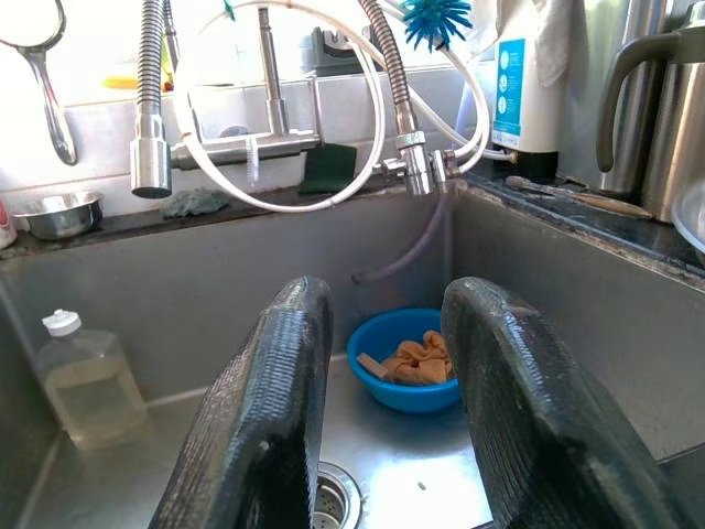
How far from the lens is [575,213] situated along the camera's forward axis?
15.57 inches

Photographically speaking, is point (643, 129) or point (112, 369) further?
point (112, 369)

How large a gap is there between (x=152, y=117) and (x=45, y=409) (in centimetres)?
38.9

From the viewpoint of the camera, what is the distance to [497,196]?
47.3 cm

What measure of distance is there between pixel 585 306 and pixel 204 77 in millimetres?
478

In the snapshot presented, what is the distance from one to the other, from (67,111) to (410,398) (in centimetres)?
48.8

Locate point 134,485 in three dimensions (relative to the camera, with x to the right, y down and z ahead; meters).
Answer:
(-0.227, 0.229, 0.442)

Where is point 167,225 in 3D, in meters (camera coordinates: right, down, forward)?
(-0.209, -0.041, 0.480)

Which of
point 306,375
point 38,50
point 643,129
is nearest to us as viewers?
point 306,375

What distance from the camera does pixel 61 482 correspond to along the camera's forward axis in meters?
0.445

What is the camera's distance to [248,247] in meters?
0.508

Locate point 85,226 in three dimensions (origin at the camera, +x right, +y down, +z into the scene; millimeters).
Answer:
(-291, -38, 464)

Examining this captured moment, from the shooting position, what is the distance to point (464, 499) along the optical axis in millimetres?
404

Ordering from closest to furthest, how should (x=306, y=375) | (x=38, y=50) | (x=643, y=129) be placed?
(x=306, y=375) < (x=643, y=129) < (x=38, y=50)

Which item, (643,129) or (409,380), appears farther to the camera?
(409,380)

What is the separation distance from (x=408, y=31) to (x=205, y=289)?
348mm

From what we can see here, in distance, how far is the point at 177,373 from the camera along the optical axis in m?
0.538

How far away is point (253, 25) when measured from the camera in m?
0.466

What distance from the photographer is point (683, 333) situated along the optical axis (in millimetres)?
287

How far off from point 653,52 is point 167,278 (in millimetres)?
506

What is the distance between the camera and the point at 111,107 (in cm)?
48.2

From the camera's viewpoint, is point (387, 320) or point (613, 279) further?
point (387, 320)

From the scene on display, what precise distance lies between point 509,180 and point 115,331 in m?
0.480
